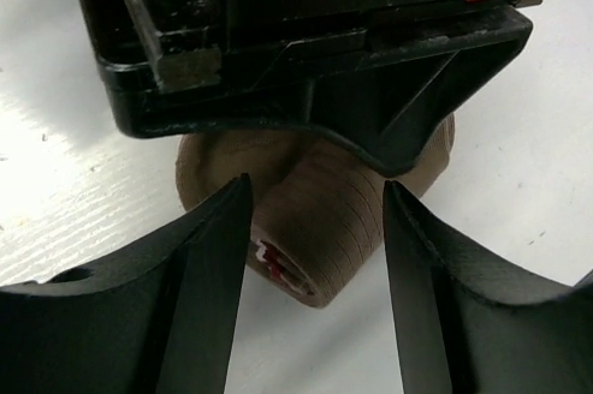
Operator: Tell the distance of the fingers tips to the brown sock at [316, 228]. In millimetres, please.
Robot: Approx. 17 millimetres
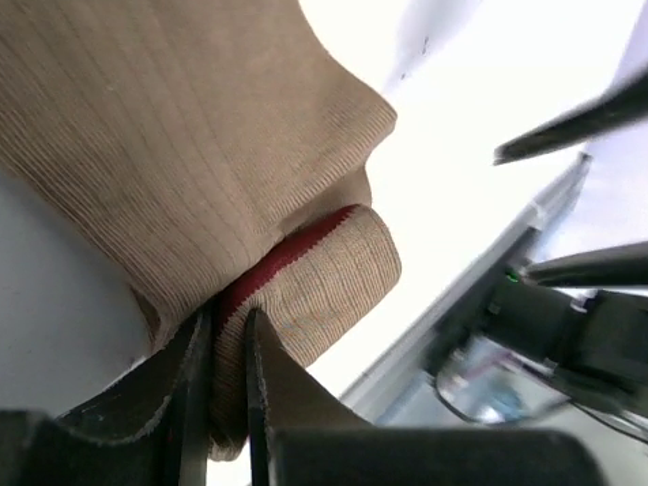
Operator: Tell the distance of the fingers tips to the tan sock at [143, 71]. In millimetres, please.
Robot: Approx. 72 millimetres
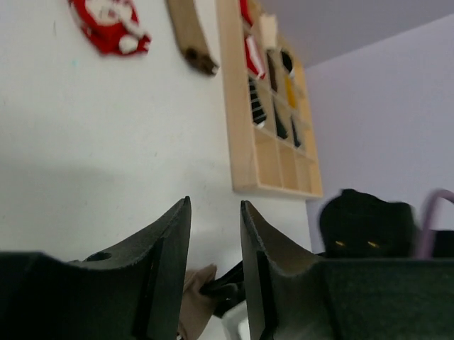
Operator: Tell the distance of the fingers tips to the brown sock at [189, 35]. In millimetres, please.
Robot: Approx. 375 millimetres
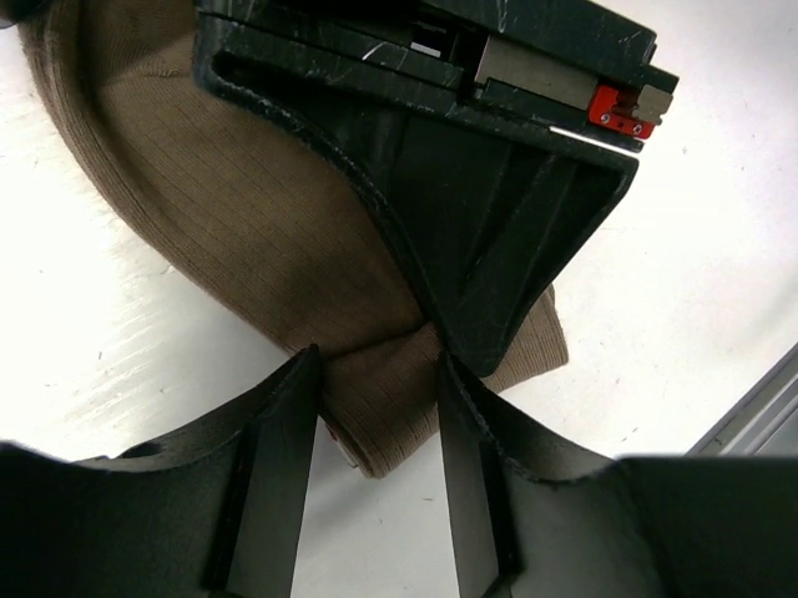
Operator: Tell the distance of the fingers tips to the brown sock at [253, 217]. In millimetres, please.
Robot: Approx. 60 millimetres
